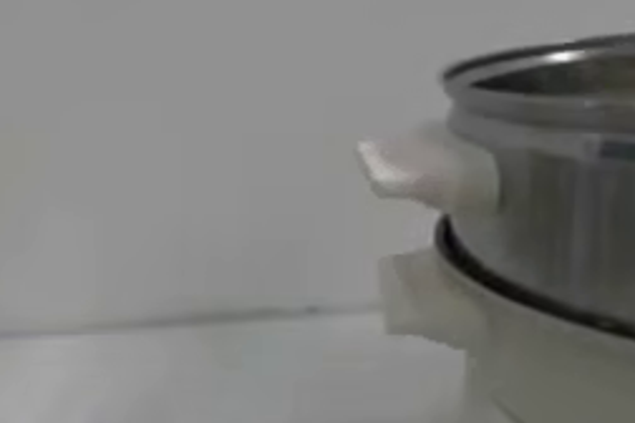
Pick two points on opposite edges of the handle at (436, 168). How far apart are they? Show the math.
Physical size ≈ 5.0 cm
Edges: (364, 168), (495, 168)
Size in the image = 495 - 364 = 131 px
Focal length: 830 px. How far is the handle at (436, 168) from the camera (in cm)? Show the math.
Depth = focal length · physical size / size in the image = 830 · 5.0 / 131 = 31.7 cm
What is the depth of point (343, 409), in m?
0.541
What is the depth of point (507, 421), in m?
0.326
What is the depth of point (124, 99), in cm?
65.3
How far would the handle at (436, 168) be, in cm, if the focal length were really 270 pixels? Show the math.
Depth = focal length · physical size / size in the image = 270 · 5.0 / 131 = 10.3 cm
